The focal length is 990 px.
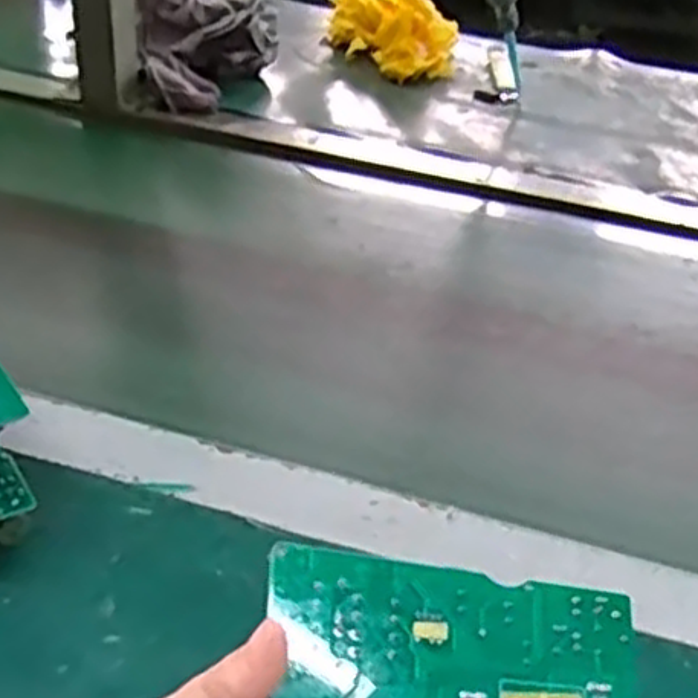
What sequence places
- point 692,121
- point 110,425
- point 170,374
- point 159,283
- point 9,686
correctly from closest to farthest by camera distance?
point 9,686 < point 110,425 < point 170,374 < point 159,283 < point 692,121

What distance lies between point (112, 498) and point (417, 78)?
70.2 cm

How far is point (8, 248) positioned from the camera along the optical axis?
71.7cm

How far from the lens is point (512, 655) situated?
1.008 feet

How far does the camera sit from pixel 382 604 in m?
0.29

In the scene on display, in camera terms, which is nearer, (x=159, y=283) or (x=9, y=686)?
(x=9, y=686)

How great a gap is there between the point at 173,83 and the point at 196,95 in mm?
24

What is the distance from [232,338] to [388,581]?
0.34 m

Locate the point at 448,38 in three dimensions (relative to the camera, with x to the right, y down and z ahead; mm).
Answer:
(105, -326, 1070)

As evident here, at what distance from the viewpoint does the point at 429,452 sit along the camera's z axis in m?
0.54

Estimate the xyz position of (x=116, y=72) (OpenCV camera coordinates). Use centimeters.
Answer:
(-20.6, -24.5, 90.8)

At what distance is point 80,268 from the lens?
27.69 inches

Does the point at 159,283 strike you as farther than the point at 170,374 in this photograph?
Yes

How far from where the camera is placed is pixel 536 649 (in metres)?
0.31

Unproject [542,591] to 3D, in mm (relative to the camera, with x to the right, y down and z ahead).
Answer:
(64, 80, 322)

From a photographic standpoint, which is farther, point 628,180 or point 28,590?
point 628,180

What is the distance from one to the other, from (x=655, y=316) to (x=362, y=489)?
0.910 feet

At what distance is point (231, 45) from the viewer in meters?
1.00

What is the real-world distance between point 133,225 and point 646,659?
0.50 m

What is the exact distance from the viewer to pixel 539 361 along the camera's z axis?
2.057 feet

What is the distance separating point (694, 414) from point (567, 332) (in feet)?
0.34

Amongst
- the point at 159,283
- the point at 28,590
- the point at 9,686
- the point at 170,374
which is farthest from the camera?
the point at 159,283

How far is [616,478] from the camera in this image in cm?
53.1
